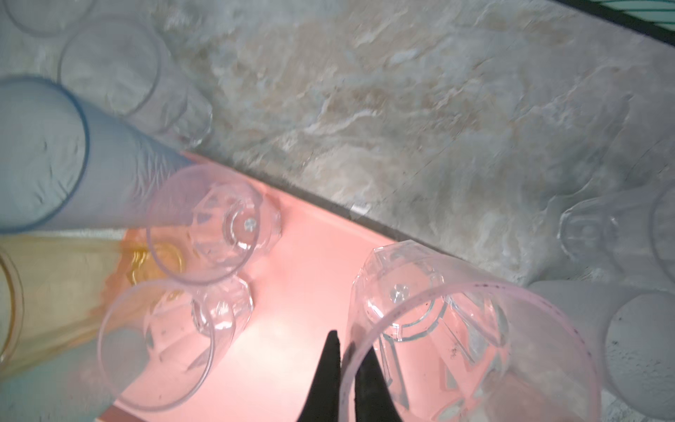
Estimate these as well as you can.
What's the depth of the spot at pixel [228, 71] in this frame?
27.9 cm
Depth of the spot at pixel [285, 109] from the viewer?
27.6 cm
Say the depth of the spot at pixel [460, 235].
26.6 cm
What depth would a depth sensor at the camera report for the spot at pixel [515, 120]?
27.8 cm
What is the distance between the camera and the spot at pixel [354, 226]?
26.1 cm
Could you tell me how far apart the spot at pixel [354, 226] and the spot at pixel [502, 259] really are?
16.8 cm
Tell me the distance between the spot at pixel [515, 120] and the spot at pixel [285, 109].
26.8 cm
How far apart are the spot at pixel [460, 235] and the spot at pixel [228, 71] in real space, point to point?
32.1 cm
